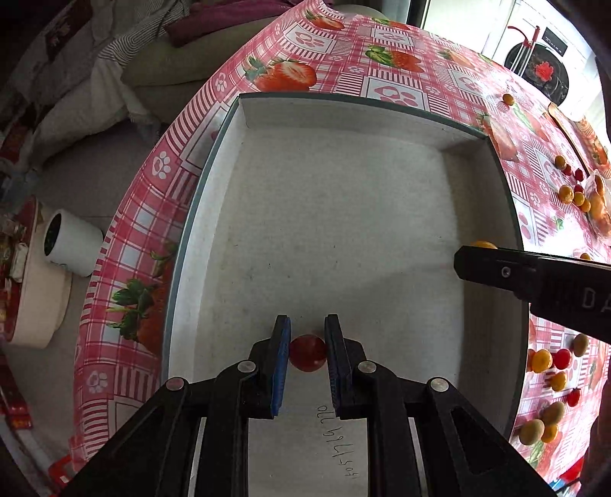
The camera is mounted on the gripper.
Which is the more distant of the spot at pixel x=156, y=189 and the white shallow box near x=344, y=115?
Comparing how far the spot at pixel x=156, y=189 and the white shallow box near x=344, y=115 are from the camera, the farther is the white shallow box near x=344, y=115.
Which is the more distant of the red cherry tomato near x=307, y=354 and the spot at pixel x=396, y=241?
Comparing how far the red cherry tomato near x=307, y=354 and the spot at pixel x=396, y=241 are from the camera, the farther is the spot at pixel x=396, y=241.
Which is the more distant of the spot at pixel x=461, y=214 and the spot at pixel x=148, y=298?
Comparing how far the spot at pixel x=461, y=214 and the spot at pixel x=148, y=298 are from the camera, the farther is the spot at pixel x=461, y=214.
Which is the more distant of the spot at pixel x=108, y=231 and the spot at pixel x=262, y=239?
Comparing how far the spot at pixel x=108, y=231 and the spot at pixel x=262, y=239 are from the camera, the farther is the spot at pixel x=262, y=239.
